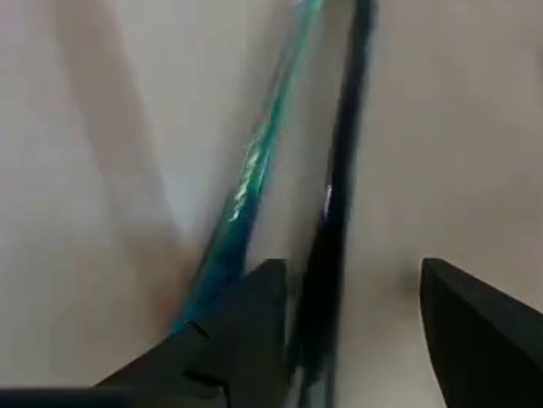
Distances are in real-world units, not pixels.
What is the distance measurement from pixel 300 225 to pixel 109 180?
44 mm

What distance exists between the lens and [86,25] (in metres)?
0.116

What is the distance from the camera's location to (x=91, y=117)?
11.7 cm

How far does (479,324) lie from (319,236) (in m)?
0.046

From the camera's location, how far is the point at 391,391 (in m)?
0.116

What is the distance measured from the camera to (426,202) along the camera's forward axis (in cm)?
11.4

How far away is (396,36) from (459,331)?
0.068 meters

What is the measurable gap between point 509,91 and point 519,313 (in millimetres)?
60

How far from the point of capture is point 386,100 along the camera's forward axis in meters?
0.114

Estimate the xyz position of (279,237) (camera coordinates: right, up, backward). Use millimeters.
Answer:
(2, -8, -116)

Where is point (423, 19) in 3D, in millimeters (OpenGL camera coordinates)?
(35, 43, -113)

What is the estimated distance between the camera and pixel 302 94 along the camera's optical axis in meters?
0.115

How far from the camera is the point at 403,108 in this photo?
0.114m

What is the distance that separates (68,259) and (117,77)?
42mm

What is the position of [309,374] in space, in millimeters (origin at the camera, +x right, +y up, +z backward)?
(9, -40, -116)

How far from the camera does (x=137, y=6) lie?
11.5 centimetres

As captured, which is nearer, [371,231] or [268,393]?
[268,393]

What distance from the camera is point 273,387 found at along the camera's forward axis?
89mm

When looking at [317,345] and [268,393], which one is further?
[317,345]

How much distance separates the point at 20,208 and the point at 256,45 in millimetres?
64

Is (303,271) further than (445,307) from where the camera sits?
Yes
